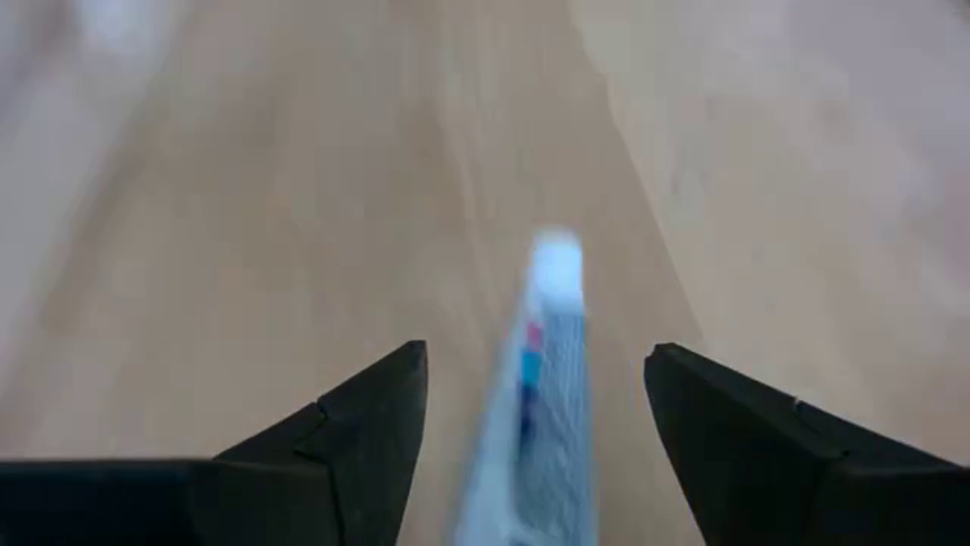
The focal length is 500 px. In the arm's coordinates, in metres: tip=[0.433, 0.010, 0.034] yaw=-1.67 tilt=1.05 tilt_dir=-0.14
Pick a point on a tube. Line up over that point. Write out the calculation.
Tube: at (544, 381)
Spot straight below the gripper: (518, 426)
Offset right in the picture ≈ 0.008 m
Offset up in the picture ≈ 0.014 m
Picture right, in the arm's axes = (cos(yaw), sin(yaw)) = (cos(-1.67), sin(-1.67)) = (-0.099, -0.995)
Picture up, in the arm's axes = (-sin(yaw), cos(yaw)) = (0.995, -0.099)
Move = offset right × picture right + offset up × picture up = 0.008 × (-0.099, -0.995) + 0.014 × (0.995, -0.099) = (0.013, -0.009) m
New position = tip + move = (0.433, 0.010) + (0.013, -0.009) = (0.446, 0.001) m
Length of the move = √(0.013² + (-0.009)²) = 0.016 m
Already lined up (within 0.02 m)? 0.016 < 0.02, so yes
